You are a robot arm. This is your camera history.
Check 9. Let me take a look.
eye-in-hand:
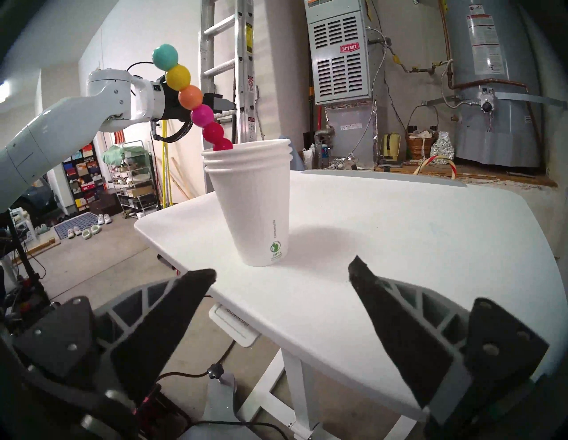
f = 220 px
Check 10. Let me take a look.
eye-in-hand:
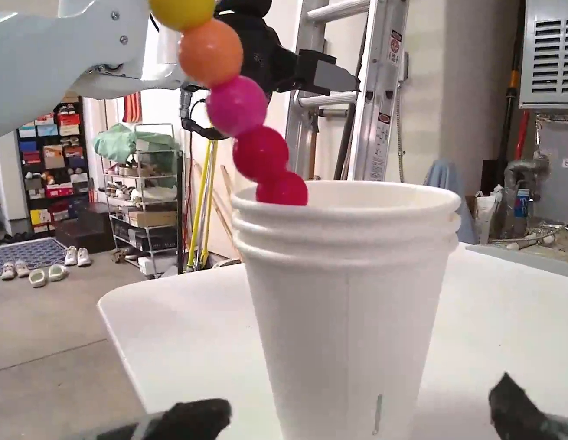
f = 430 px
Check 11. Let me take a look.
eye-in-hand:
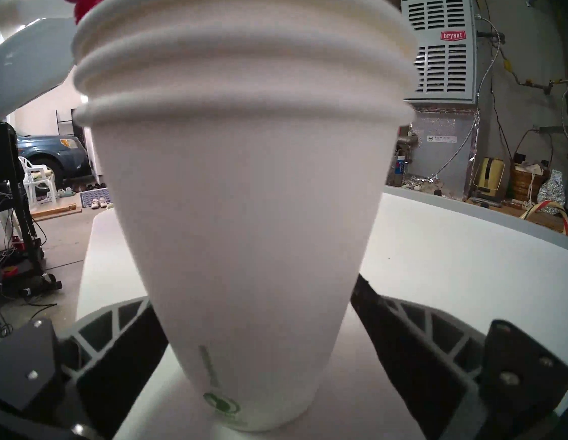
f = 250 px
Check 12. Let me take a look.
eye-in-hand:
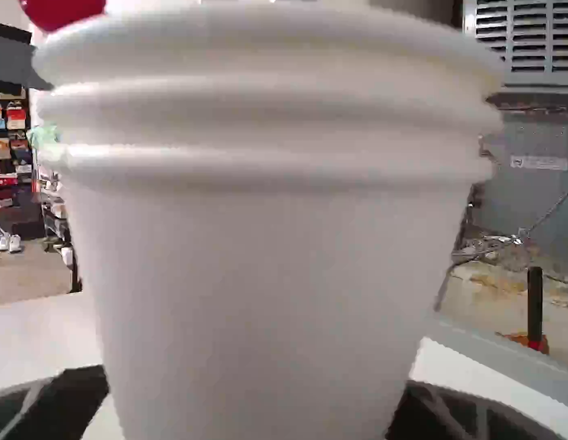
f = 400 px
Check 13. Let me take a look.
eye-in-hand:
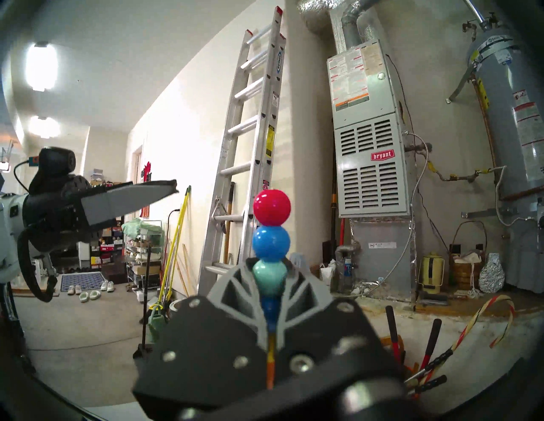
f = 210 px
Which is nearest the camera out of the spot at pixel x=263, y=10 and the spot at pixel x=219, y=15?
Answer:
Going with the spot at pixel x=263, y=10.
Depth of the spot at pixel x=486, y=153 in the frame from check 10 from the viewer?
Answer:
1.70 m, roughly.
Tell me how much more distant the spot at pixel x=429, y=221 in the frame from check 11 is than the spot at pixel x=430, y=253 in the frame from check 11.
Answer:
By about 0.09 m.
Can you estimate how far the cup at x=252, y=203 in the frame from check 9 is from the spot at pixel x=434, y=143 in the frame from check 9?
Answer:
1.64 m or so.
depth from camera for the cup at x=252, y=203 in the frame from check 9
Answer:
The cup at x=252, y=203 in the frame from check 9 sits about 0.19 m away.
